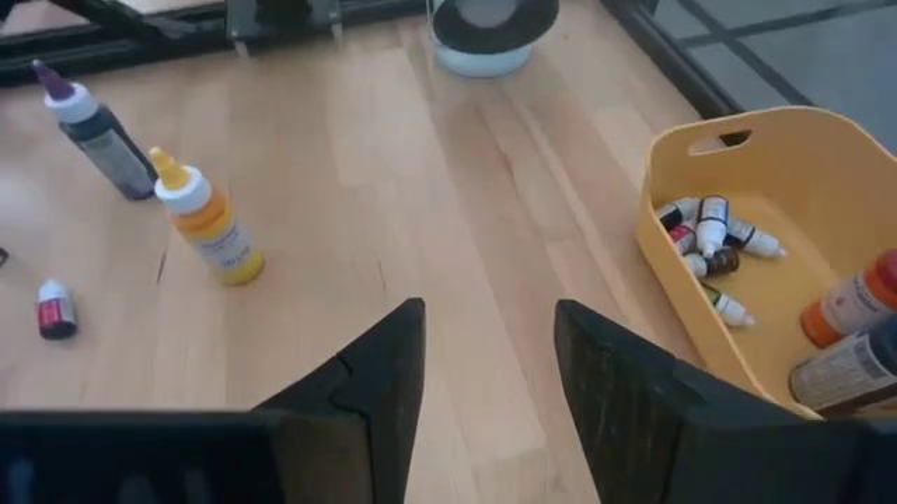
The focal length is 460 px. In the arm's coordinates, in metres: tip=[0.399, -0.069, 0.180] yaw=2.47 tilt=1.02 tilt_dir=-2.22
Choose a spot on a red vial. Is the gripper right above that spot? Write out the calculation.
Red vial: pixel (58, 322)
Spot straight below the gripper: (483, 486)
Offset right in the picture ≈ -0.288 m
Offset up in the picture ≈ 0.100 m
Picture right, in the arm's axes = (cos(yaw), sin(yaw)) = (cos(2.47), sin(2.47)) = (-0.783, 0.622)
Picture up, in the arm's axes = (-sin(yaw), cos(yaw)) = (-0.622, -0.783)
Move = offset right * picture right + offset up * picture up = -0.288 * (-0.783, 0.622) + 0.100 * (-0.622, -0.783) = (0.163, -0.257) m
New position = tip + move = (0.399, -0.069) + (0.163, -0.257) = (0.562, -0.326) m
Distance to move = sqrt(0.163^2 + (-0.257)^2) = 0.304 m
Lined up (within 0.02 m)? 0.304 >= 0.02, so no
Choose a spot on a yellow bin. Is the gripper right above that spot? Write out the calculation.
Yellow bin: pixel (805, 179)
Spot straight below the gripper: (483, 486)
Offset right in the picture ≈ 0.238 m
Offset up in the picture ≈ 0.187 m
Picture right, in the arm's axes = (cos(yaw), sin(yaw)) = (cos(2.47), sin(2.47)) = (-0.783, 0.622)
Picture up, in the arm's axes = (-sin(yaw), cos(yaw)) = (-0.622, -0.783)
Move = offset right * picture right + offset up * picture up = 0.238 * (-0.783, 0.622) + 0.187 * (-0.622, -0.783) = (-0.303, 0.002) m
New position = tip + move = (0.399, -0.069) + (-0.303, 0.002) = (0.096, -0.067) m
Distance to move = sqrt((-0.303)^2 + 0.002^2) = 0.303 m
Lined up (within 0.02 m)? 0.303 >= 0.02, so no
